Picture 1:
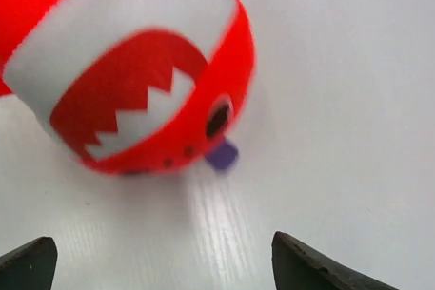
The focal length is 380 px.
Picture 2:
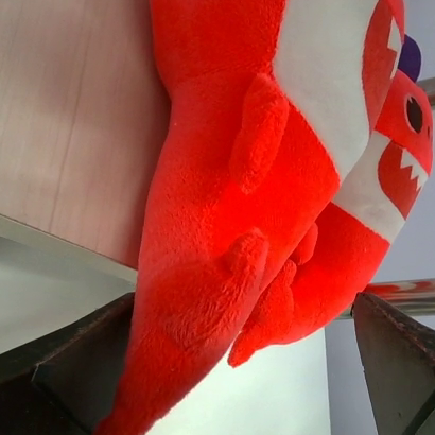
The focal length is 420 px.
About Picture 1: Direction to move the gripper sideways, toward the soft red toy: left.
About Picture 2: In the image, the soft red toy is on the right.
